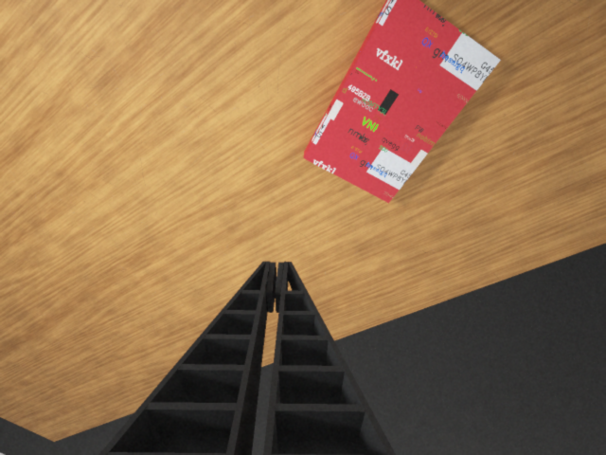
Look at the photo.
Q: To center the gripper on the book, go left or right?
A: right
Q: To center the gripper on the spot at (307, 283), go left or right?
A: right
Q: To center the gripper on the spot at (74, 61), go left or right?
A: left
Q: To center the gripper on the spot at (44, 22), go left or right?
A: left
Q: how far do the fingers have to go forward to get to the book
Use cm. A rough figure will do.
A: 28
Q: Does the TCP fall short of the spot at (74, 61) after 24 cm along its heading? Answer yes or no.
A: Yes.
